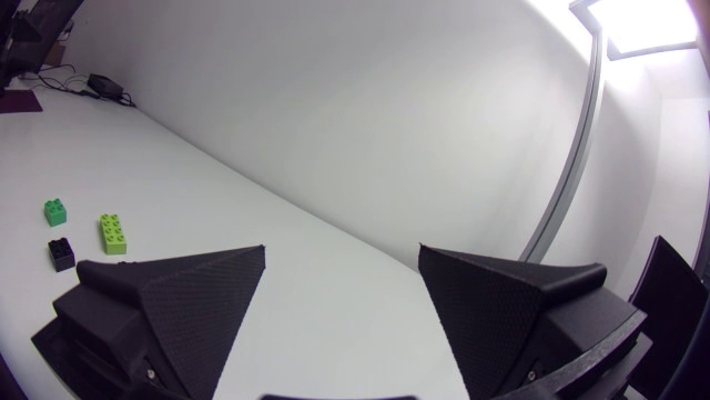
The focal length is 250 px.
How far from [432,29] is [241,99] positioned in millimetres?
679

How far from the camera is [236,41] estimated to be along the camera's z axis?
0.718 metres

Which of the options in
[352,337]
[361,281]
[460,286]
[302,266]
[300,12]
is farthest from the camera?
[300,12]

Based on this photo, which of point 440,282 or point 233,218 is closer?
point 440,282

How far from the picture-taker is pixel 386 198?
2.573ft

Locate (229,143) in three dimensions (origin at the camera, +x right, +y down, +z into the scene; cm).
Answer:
(-39.2, -14.5, 77.9)

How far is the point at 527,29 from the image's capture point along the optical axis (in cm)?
65.2

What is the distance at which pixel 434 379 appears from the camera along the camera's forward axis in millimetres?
297

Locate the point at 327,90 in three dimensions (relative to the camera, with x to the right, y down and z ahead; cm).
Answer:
(-5.5, -29.6, 73.8)

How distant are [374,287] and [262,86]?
0.677 meters

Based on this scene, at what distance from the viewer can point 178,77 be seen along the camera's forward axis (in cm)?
74.5

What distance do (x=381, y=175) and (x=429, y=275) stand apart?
678 millimetres

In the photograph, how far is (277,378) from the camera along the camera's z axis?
0.682 ft

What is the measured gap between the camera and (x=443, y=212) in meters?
0.784

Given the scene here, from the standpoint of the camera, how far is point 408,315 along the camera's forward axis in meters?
0.476

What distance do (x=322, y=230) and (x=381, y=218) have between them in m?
0.201

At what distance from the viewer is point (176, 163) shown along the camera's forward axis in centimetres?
56.7

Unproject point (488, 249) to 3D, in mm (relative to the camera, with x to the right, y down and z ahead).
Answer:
(522, 228, 798)

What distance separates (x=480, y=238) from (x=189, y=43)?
1.310 meters

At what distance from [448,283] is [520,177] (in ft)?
2.923

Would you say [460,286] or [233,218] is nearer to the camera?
[460,286]

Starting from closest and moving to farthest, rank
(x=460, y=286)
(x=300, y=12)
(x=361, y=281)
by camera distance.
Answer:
1. (x=460, y=286)
2. (x=361, y=281)
3. (x=300, y=12)

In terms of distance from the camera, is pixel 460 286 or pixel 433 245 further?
pixel 433 245
